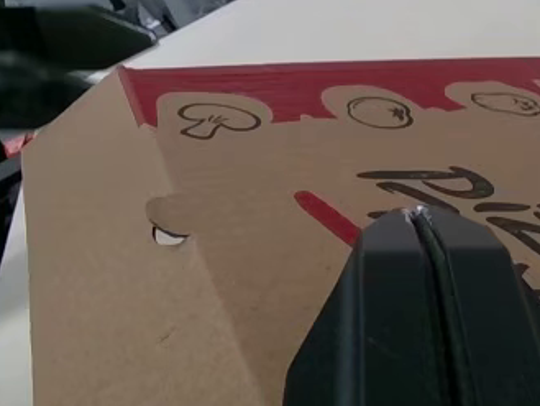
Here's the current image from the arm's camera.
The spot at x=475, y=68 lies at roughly 230 mm from the camera.
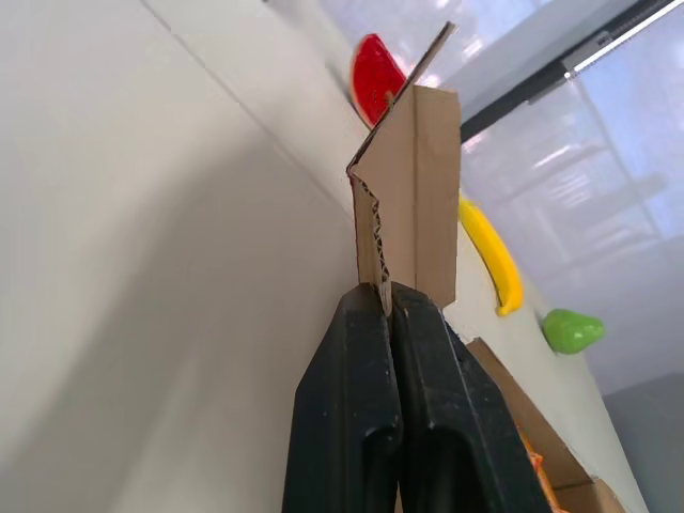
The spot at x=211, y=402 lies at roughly 148 mm from the camera.
